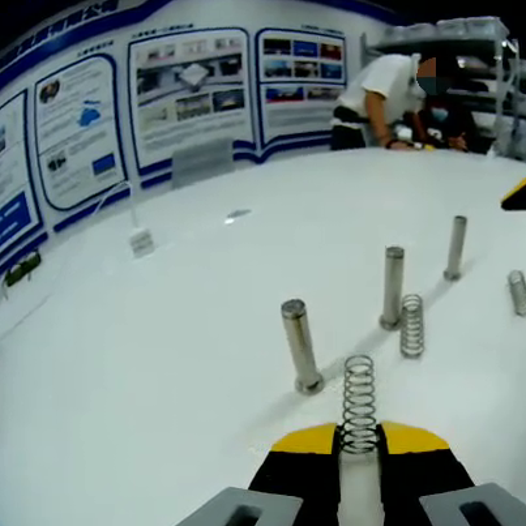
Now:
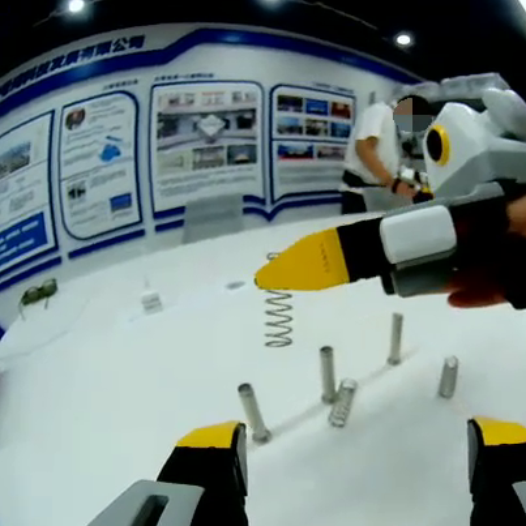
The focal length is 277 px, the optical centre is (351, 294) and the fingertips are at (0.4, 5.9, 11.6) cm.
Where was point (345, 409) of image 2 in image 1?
[417, 333]
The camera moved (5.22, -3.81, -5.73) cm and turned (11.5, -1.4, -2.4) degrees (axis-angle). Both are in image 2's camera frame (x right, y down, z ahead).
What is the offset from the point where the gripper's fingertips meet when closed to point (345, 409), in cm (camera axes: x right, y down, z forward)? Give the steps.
Same point in image 1: (417, 333)
Lens distortion: small
Corrected for the turn = (417, 333) rotated by (-11.5, 1.4, 2.4) degrees = (425, 396)
Parallax in x = 425 − 345 = 80 px
Pixels from centre = 425 − 351 = 74 px
Depth = (focal length × move right − pixels from centre × move ahead) / parallax = (277 × 5.22 − 74 × (-5.73)) / 80 = (1445.94 − (-424.02)) / 80 = 1869.96 / 80 = 23.4 cm
Right of the camera ≈ -0.6 cm
Down from the camera ≈ 10.3 cm
From the fingertips = (right, down, depth) − fingertips = (-0.6, 10.3, 23.4) − (0.4, 5.9, 11.6) = (-1.0, 4.4, 11.8) cm
Between the fingers? no
